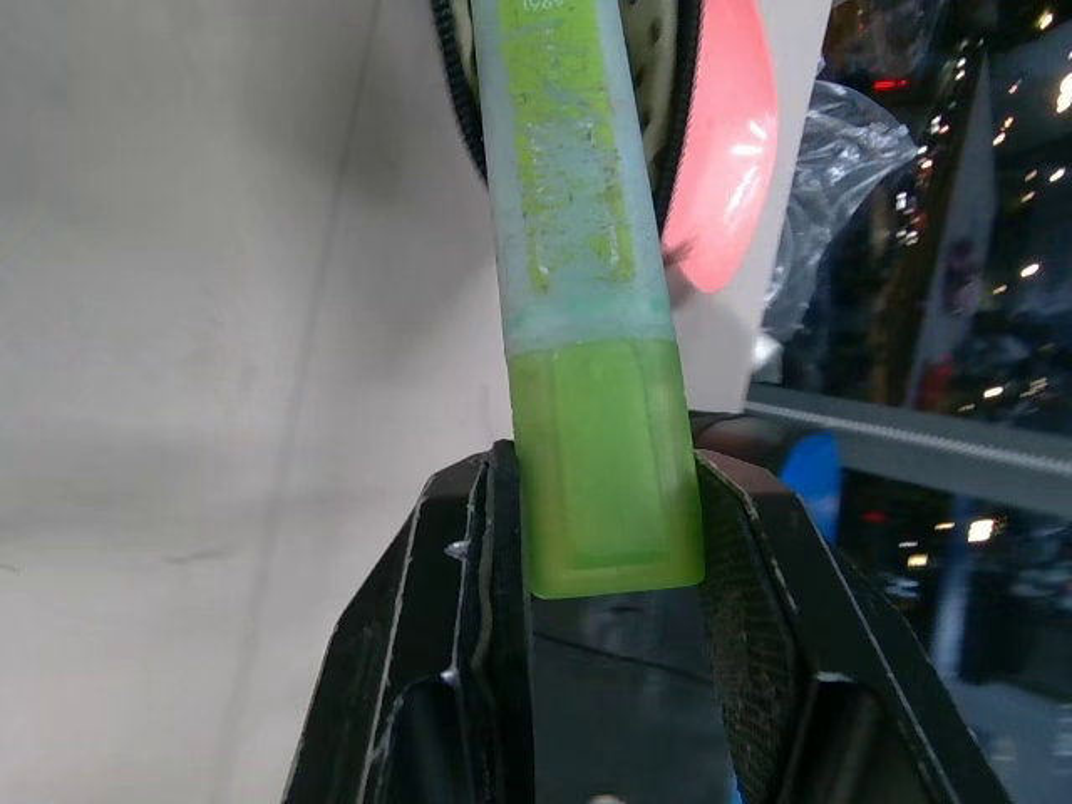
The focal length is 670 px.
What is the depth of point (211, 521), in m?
0.21
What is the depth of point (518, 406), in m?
0.09
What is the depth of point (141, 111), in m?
0.17
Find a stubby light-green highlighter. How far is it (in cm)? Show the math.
Location: (593, 364)
Opposite edges: (502, 300), (663, 285)
Size in pixels = √((663 - 502)² + (300 - 285)²) = 162 px
Actual size ≈ 2.3 cm
Distance = focal length × actual size / size in pixels = 670 × 2.3 / 162 = 9.5 cm
